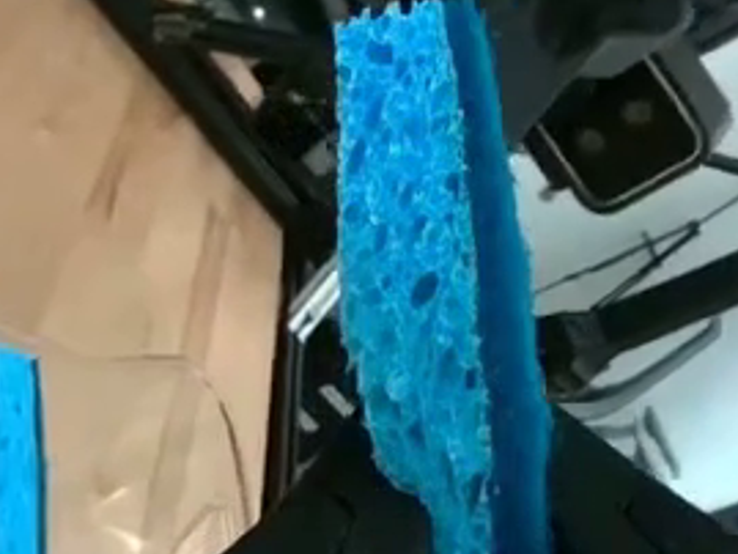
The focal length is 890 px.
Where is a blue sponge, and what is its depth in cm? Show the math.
Pixel: (432, 253)
Opposite edges: (344, 323), (529, 295)
Size in the image = √((529 - 344)² + (323 - 295)²) = 187 px
Actual size ≈ 1.7 cm
Depth = focal length × actual size / size in the image = 890 × 1.7 / 187 = 8.1 cm
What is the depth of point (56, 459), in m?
0.412
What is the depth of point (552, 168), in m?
0.287
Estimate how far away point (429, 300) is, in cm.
8.0
